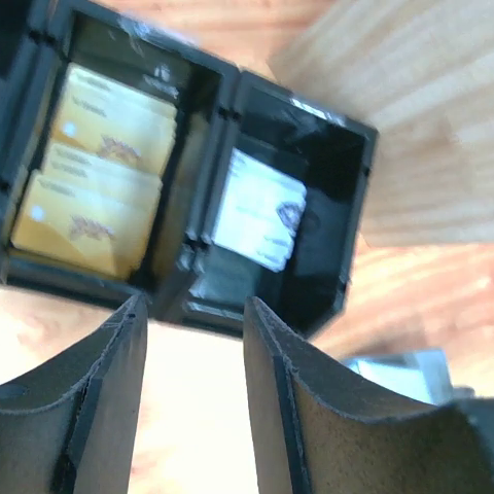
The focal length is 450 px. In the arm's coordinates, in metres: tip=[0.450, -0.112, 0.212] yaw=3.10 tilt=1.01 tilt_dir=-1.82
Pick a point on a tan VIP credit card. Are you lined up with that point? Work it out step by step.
Tan VIP credit card: pixel (73, 167)
Where the gripper would land if it went straight down: (110, 293)
Error right in the picture: about -0.031 m
Error up in the picture: about 0.092 m
Picture right, in the arm's axes = (cos(yaw), sin(yaw)) = (cos(3.10), sin(3.10)) = (-0.999, 0.042)
Picture up, in the arm's axes = (-sin(yaw), cos(yaw)) = (-0.042, -0.999)
Move = error right * picture right + error up * picture up = -0.031 * (-0.999, 0.042) + 0.092 * (-0.042, -0.999) = (0.027, -0.093) m
New position = tip + move = (0.450, -0.112) + (0.027, -0.093) = (0.477, -0.205) m
Distance to move = sqrt(0.027^2 + (-0.093)^2) = 0.097 m
Lined up (within 0.02 m)? 0.097 >= 0.02, so no
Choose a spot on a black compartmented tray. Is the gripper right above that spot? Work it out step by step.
Black compartmented tray: pixel (304, 139)
Where the gripper would land if it went straight down: (110, 293)
Error right in the picture: about 0.147 m
Error up in the picture: about 0.127 m
Picture right, in the arm's axes = (cos(yaw), sin(yaw)) = (cos(3.10), sin(3.10)) = (-0.999, 0.042)
Picture up, in the arm's axes = (-sin(yaw), cos(yaw)) = (-0.042, -0.999)
Move = error right * picture right + error up * picture up = 0.147 * (-0.999, 0.042) + 0.127 * (-0.042, -0.999) = (-0.152, -0.121) m
New position = tip + move = (0.450, -0.112) + (-0.152, -0.121) = (0.298, -0.233) m
Distance to move = sqrt((-0.152)^2 + (-0.121)^2) = 0.194 m
Lined up (within 0.02 m)? 0.194 >= 0.02, so no
